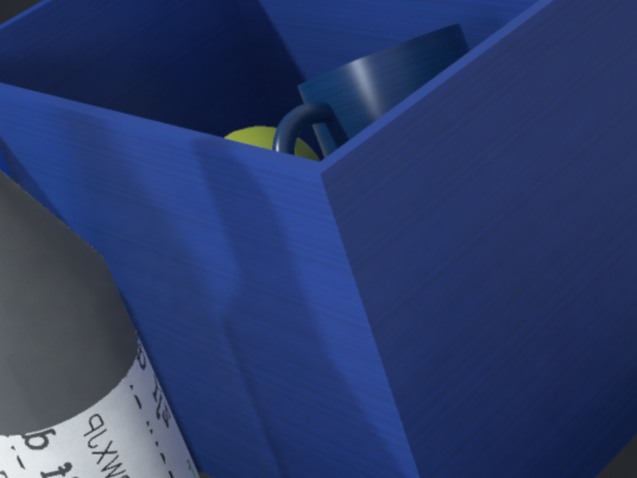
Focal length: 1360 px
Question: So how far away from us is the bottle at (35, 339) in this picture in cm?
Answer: 49.3 centimeters

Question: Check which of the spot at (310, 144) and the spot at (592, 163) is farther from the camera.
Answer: the spot at (310, 144)

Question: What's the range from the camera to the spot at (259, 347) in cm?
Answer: 57.6 centimeters

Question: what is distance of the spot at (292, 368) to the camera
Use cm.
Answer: 56.4 centimeters

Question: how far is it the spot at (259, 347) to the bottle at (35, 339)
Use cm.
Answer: 11.4 centimeters

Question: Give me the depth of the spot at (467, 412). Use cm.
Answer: 54.9 centimeters

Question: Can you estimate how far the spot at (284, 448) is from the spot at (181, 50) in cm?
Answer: 26.9 centimeters

